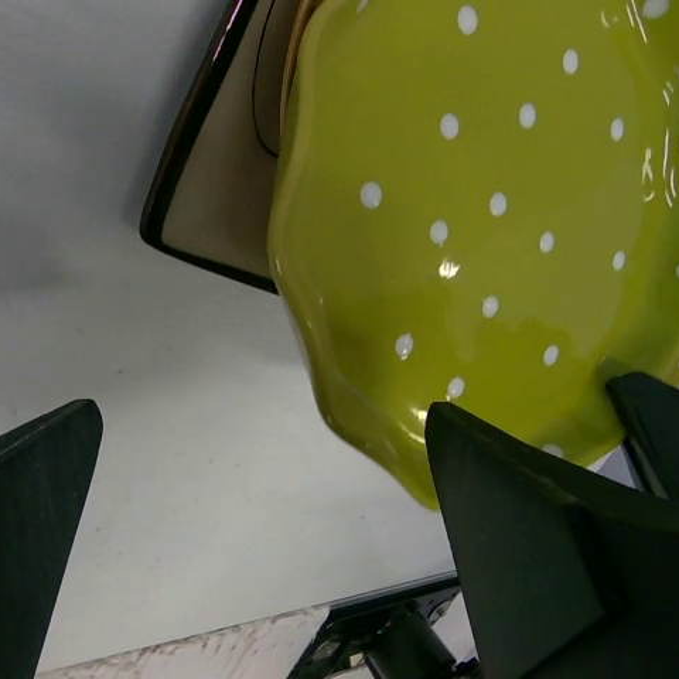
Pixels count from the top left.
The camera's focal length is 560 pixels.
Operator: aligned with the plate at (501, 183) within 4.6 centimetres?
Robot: No
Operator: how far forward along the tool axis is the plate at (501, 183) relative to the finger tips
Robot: Close to 69 millimetres.
